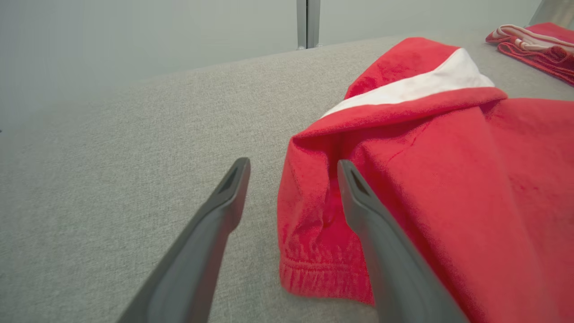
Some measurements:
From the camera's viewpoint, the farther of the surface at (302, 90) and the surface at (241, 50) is the surface at (241, 50).
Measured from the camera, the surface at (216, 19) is 24.0 in away.
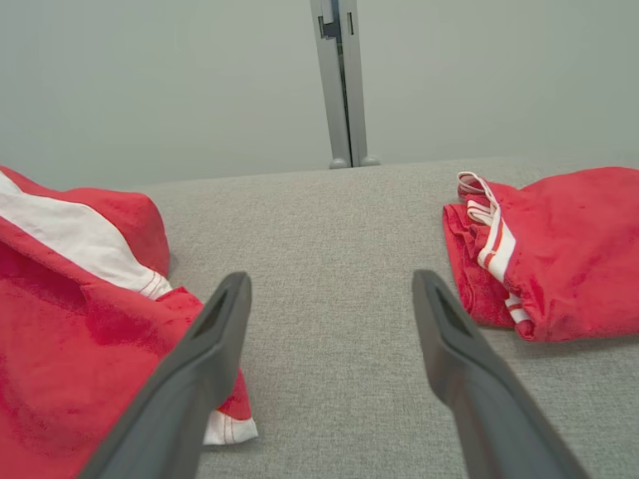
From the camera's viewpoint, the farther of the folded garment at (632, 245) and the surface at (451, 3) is the surface at (451, 3).
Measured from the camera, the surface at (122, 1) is 29.7 in away.
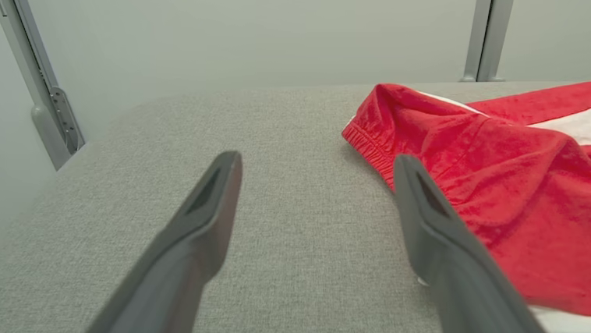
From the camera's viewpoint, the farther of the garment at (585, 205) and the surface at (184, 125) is the surface at (184, 125).
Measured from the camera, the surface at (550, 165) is 9.0 in away.
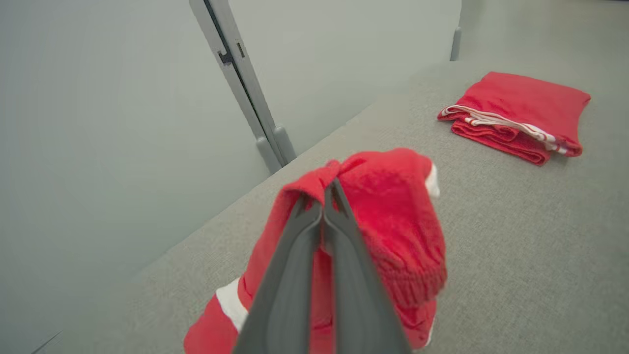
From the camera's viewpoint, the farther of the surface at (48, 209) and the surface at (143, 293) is the surface at (48, 209).
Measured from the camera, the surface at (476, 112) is 14.8 in away.
